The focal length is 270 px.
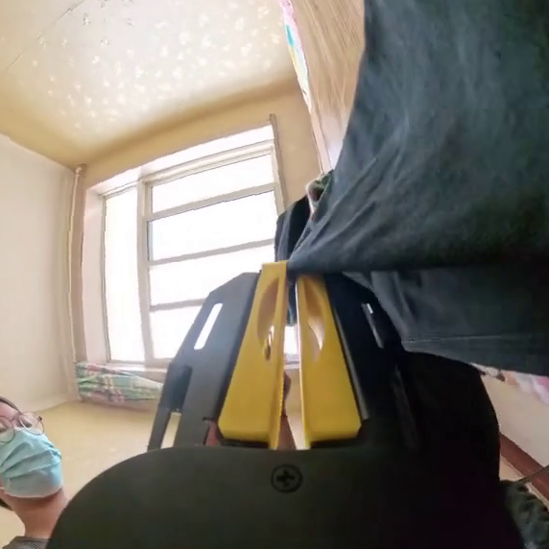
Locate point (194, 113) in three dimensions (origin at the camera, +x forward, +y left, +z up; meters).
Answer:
(1.774, 0.615, 1.202)

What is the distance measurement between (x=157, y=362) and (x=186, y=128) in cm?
179.9

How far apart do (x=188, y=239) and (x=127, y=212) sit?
0.759 m

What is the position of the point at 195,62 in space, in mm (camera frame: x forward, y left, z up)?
(1305, 497, 1280)

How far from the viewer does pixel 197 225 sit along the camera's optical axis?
1.961 m

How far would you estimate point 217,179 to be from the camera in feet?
6.460

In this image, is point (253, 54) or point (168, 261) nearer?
point (253, 54)

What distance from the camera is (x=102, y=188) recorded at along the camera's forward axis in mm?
2130

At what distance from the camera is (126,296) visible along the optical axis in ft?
6.912

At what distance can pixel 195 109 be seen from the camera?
5.711 feet

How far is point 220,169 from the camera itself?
197.3cm

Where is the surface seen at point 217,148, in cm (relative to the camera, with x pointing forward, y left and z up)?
(186.0, 43.3, 93.6)

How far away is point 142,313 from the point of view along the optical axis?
78.58 inches

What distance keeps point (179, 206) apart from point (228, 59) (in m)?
1.126

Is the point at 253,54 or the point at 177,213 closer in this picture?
the point at 253,54

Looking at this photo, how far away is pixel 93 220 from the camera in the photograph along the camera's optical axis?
217.2 cm

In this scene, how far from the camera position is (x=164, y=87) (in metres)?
1.461

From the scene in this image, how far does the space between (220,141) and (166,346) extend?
156.9cm

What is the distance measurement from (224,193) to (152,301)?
3.324ft

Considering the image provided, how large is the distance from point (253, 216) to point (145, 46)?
1298 mm
